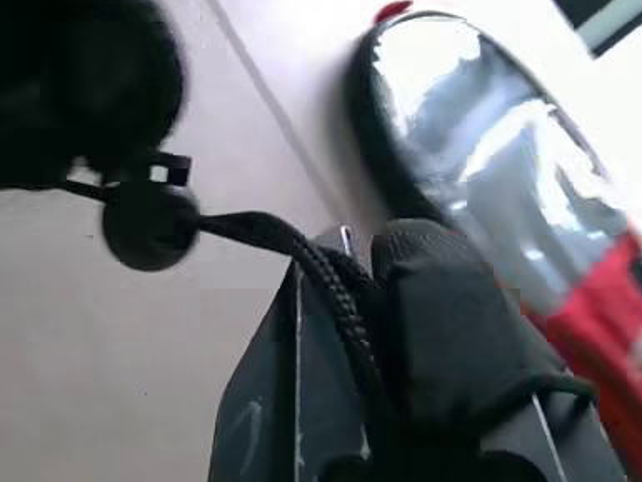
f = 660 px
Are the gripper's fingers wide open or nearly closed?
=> Nearly closed
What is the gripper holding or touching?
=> A black braided cord
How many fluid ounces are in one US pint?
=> There are 16 US fluid ounces in one US pint.
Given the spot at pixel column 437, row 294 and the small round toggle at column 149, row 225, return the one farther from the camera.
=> The small round toggle at column 149, row 225
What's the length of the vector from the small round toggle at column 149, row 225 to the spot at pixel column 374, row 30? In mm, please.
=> Roughly 216 millimetres
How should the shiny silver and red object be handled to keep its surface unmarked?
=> Gently, without scraping it
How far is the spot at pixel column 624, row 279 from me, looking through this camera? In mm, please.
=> Roughly 348 millimetres
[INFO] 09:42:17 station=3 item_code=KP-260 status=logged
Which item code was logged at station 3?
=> KP-260
